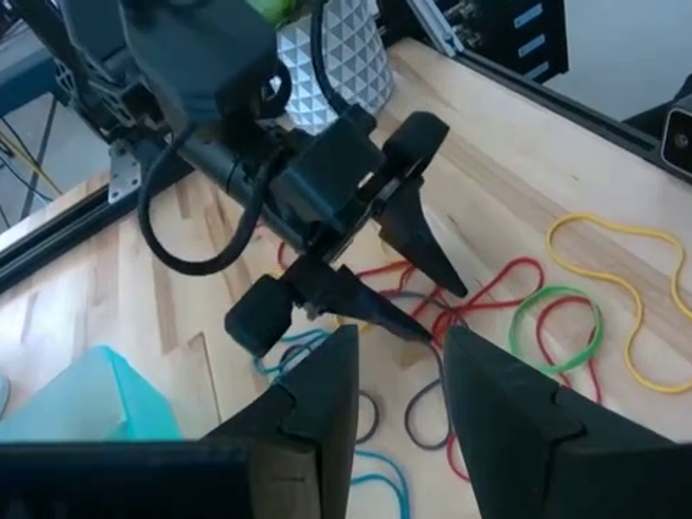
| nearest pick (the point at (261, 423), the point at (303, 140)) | The point at (261, 423). |
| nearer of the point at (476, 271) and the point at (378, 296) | The point at (378, 296). |
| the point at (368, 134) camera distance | 23.6 cm. |
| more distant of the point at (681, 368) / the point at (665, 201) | The point at (665, 201). |
